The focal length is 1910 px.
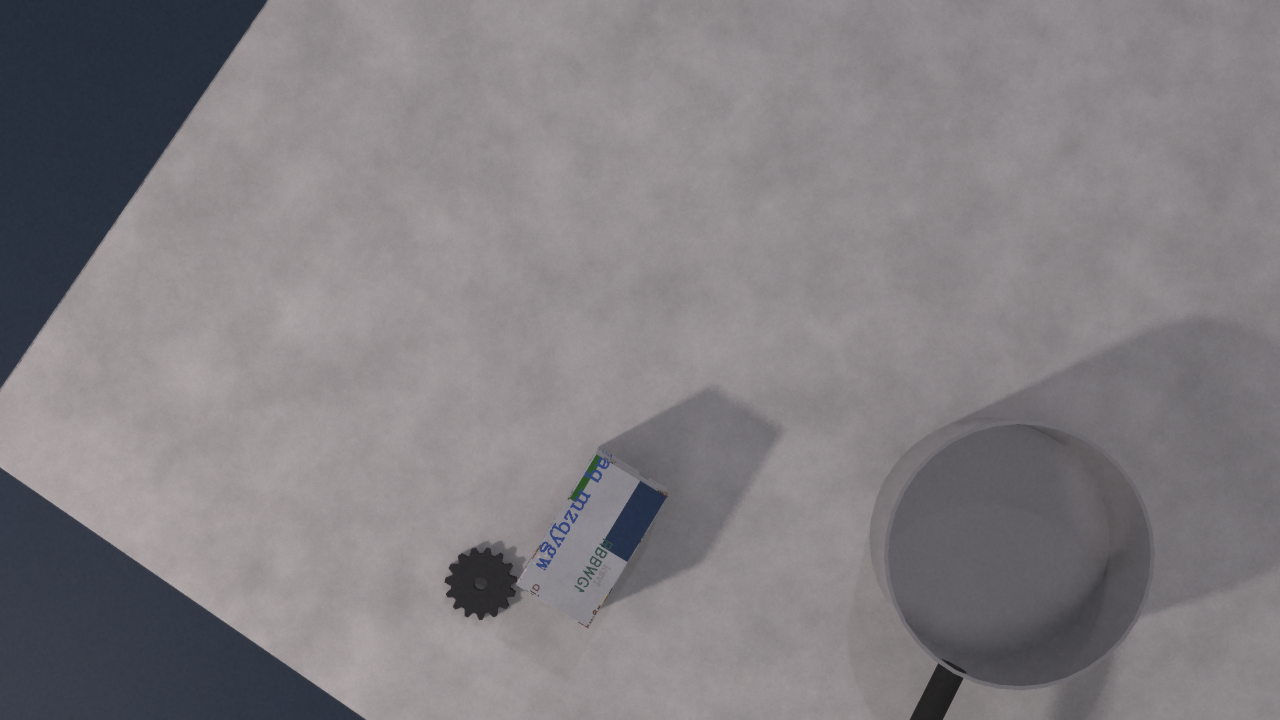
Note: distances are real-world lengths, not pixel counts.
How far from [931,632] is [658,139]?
1.474 feet

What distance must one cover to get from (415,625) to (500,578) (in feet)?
0.261

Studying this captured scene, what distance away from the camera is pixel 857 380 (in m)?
1.521

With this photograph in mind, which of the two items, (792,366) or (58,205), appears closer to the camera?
(792,366)

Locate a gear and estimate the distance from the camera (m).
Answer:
(471, 592), 1.513 m

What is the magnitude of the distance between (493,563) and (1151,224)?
0.589m

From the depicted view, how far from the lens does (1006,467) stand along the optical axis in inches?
59.75

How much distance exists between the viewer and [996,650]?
1.520 m

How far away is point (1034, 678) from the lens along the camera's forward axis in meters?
1.429

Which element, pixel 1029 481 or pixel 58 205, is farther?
pixel 58 205

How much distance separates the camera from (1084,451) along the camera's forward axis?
1464mm

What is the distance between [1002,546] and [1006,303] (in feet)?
0.636

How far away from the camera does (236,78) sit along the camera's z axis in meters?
1.517

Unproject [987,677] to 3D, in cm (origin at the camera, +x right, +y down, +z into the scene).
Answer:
(26.1, 23.8, 142.9)

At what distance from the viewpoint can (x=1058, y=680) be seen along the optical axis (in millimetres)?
1409

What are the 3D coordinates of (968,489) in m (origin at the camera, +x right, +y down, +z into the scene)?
(0.262, 0.103, 1.518)

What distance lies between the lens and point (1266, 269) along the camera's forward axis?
4.985 ft
